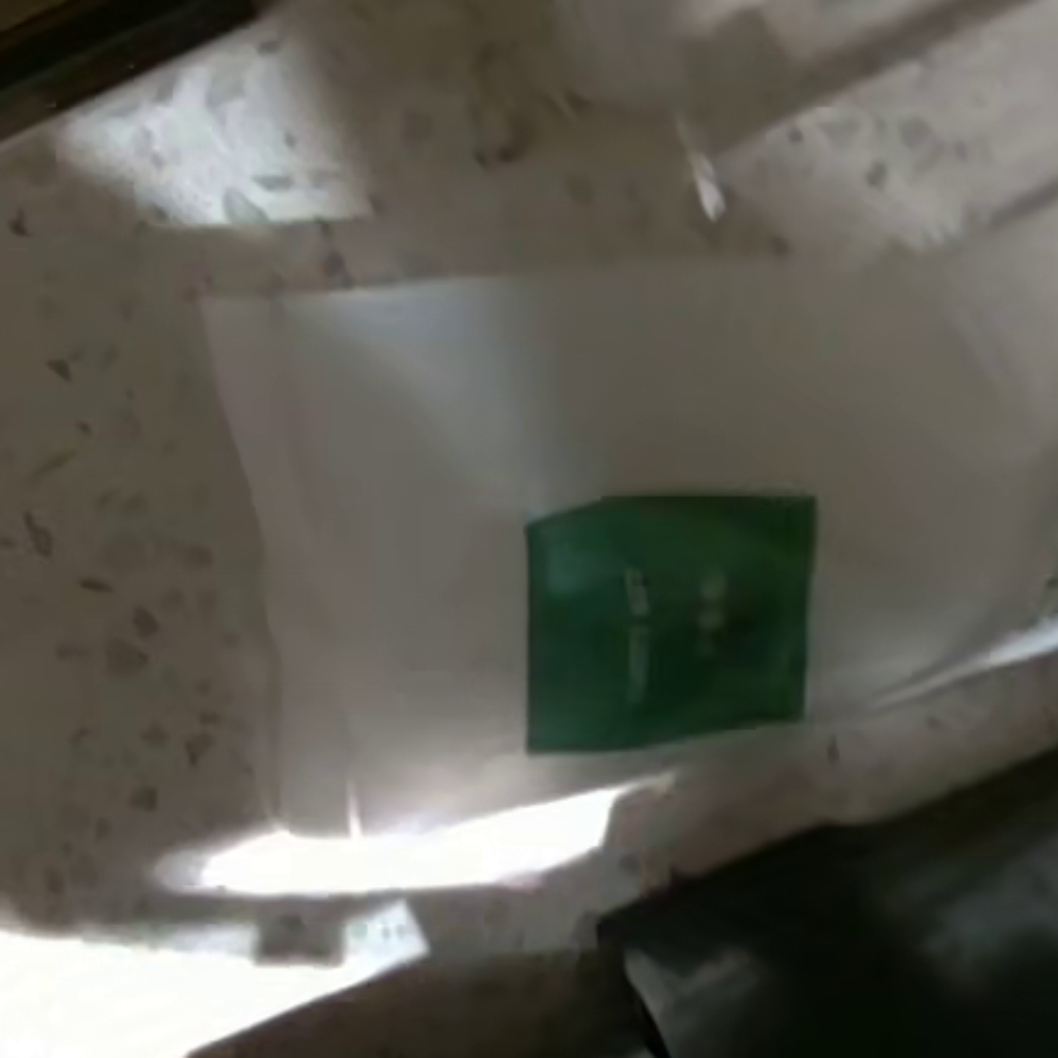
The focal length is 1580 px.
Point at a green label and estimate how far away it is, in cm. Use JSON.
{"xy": [672, 582], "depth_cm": 14.6}
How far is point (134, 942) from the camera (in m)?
0.179
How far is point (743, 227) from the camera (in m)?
0.152
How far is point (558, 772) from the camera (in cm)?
16.2
